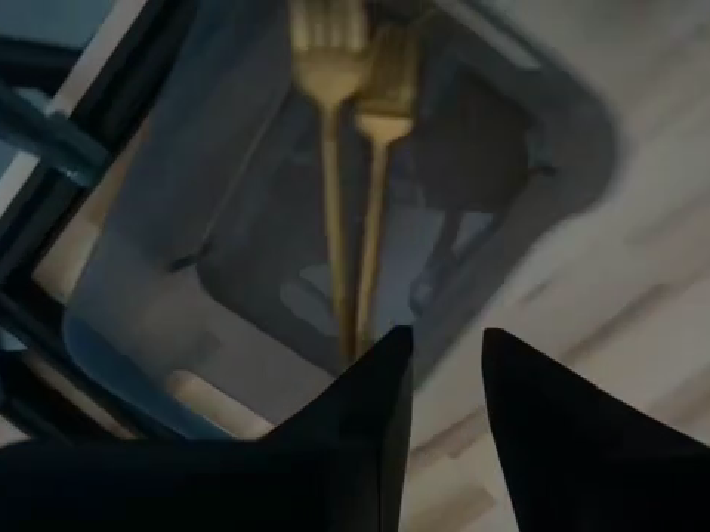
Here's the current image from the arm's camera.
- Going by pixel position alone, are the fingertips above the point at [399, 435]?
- yes
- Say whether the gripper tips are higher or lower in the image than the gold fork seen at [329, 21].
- lower
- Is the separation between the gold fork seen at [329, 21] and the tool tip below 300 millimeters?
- yes
